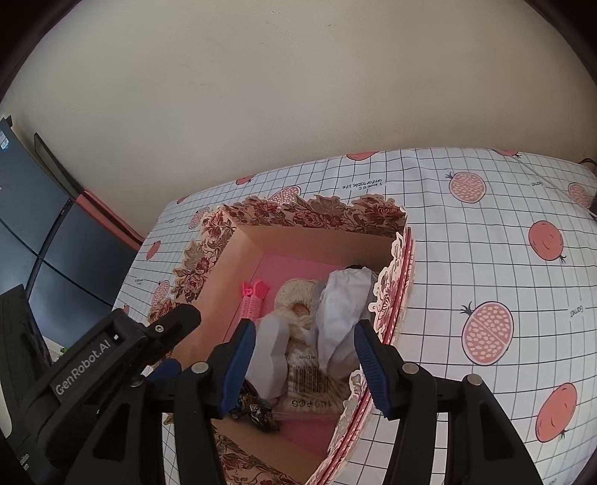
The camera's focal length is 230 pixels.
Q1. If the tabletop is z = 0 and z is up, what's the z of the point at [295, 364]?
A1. 4.5 centimeters

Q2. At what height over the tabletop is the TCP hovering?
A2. 12.5 centimeters

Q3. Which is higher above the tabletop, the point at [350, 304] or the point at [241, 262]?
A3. The point at [350, 304]

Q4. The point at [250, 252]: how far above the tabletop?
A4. 2.8 centimeters

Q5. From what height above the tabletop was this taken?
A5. 24.3 centimeters

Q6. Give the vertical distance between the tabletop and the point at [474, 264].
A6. 0.0 centimeters

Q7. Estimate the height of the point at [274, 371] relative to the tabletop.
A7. 5.1 centimeters

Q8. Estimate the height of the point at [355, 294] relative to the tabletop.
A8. 8.7 centimeters

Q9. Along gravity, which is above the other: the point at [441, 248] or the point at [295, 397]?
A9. The point at [295, 397]

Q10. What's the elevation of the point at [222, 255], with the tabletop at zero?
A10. 7.0 centimeters

